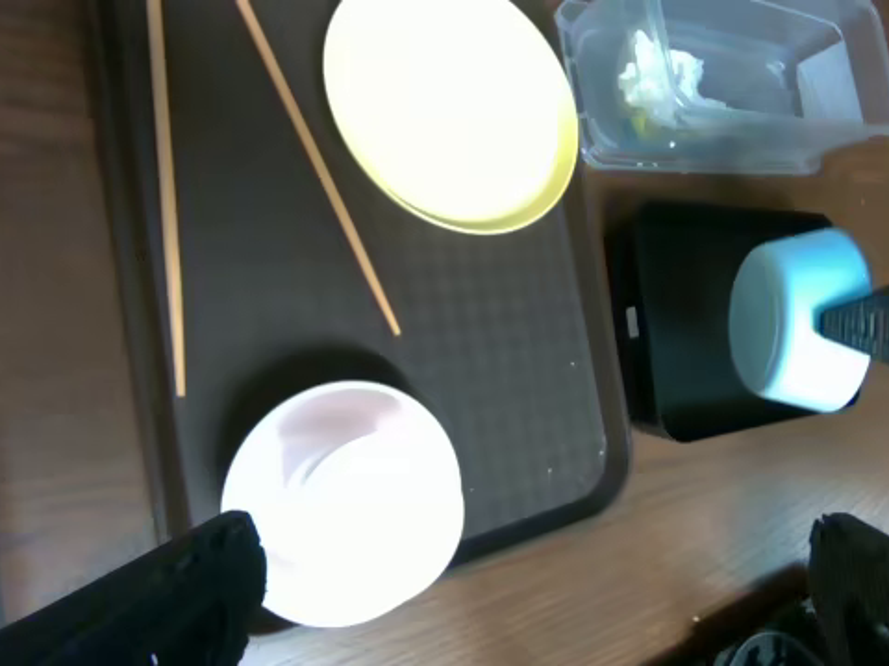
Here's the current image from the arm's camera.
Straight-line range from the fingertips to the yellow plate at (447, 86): 383 mm.
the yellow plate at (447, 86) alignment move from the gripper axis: 59 mm left / 44 mm up.
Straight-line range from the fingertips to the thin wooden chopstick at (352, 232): 308 mm.
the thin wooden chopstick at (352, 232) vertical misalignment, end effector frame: 33 mm down.
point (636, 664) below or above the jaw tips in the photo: Below.
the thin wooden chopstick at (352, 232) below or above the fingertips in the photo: Above.
